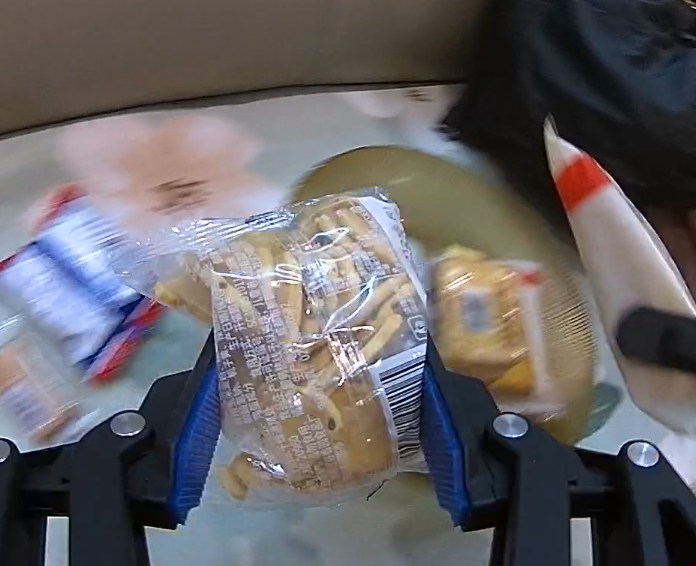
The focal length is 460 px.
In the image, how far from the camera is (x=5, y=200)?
26.9 centimetres

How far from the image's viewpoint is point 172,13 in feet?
0.956

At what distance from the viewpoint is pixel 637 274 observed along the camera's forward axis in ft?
0.461

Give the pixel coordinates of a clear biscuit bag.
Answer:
(309, 336)

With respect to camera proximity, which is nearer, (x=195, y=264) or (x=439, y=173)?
(x=195, y=264)

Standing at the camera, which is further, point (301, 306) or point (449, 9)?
point (449, 9)

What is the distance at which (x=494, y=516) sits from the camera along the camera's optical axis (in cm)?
7.0

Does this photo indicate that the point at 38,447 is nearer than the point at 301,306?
No

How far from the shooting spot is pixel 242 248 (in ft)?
0.348

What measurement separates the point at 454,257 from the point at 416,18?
0.303m

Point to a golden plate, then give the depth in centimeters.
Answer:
[466, 186], 37.5 centimeters

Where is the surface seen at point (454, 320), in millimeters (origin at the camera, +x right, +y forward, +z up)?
(64, 273, -23)

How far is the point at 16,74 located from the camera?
24.7cm

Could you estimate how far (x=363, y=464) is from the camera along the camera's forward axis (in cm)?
10.5

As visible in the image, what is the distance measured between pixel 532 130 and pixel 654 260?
1.022ft

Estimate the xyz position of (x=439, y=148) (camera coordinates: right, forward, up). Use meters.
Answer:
(0.106, 0.501, 0.150)

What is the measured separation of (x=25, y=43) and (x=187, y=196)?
0.579ft

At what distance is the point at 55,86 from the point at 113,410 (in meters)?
0.242

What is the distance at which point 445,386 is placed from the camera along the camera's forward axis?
95 millimetres
